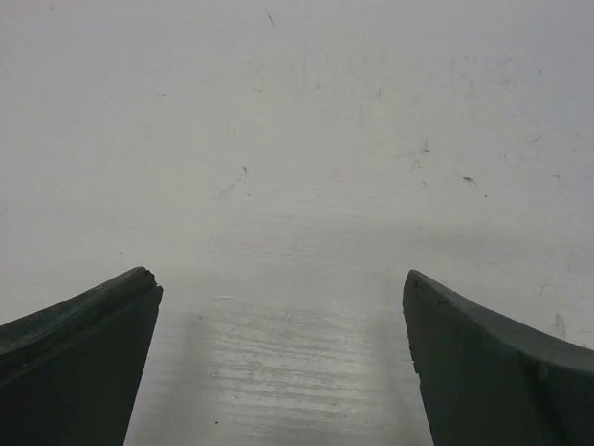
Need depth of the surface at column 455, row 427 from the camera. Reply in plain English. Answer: 0.102 meters, roughly.
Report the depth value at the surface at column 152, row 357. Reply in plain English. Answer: 0.174 meters from the camera.
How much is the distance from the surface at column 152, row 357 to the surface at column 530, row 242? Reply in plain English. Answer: They're about 0.181 meters apart.
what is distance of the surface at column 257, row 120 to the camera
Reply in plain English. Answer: It's roughly 0.231 meters from the lens.
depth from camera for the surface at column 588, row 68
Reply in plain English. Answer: It's roughly 0.248 meters from the lens.
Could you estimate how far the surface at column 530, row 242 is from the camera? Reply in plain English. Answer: Approximately 0.197 meters.
